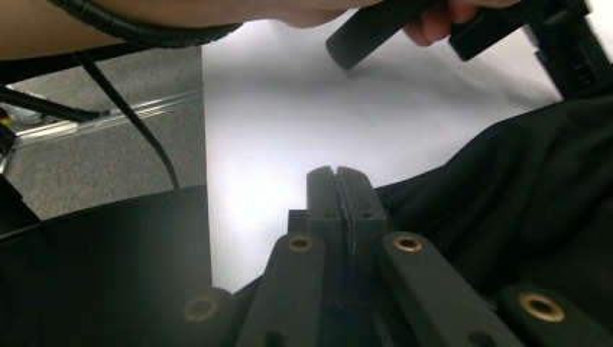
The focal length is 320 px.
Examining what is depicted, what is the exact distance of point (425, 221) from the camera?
13.8cm

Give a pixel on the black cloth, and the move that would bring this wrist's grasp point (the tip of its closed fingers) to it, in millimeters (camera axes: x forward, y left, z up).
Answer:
(521, 188), offset (26, -86, 0)

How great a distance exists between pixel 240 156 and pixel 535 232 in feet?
0.47

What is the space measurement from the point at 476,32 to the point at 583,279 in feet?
0.42

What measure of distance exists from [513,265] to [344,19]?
21.2cm

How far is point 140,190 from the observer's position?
1144mm

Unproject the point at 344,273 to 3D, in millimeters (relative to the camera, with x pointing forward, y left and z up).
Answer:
(82, -10, -26)

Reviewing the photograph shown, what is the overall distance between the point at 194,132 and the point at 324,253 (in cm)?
132.7

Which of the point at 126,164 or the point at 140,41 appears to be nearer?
the point at 140,41

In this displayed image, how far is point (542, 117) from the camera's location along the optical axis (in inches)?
6.41

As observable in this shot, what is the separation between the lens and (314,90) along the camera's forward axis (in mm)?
210

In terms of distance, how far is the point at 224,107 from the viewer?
0.21m

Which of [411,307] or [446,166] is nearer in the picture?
[411,307]

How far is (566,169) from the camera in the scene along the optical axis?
5.50 inches

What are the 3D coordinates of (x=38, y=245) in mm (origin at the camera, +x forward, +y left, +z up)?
(284, 244, -66)

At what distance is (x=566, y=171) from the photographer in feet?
0.46

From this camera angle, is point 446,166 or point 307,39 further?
point 307,39

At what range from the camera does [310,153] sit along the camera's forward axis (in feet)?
0.58
